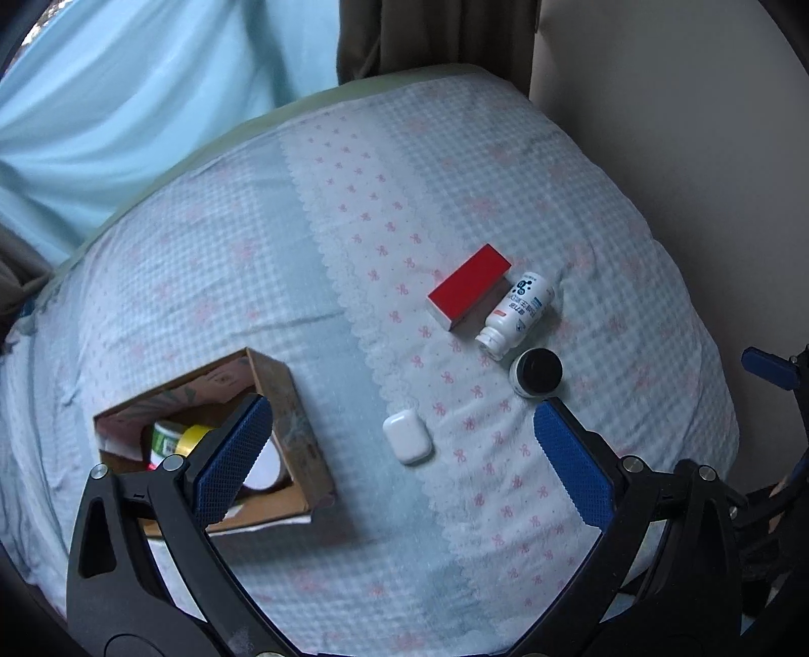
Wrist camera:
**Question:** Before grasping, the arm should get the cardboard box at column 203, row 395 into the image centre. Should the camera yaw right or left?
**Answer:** left

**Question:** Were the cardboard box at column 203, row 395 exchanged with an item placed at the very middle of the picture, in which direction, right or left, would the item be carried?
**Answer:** left

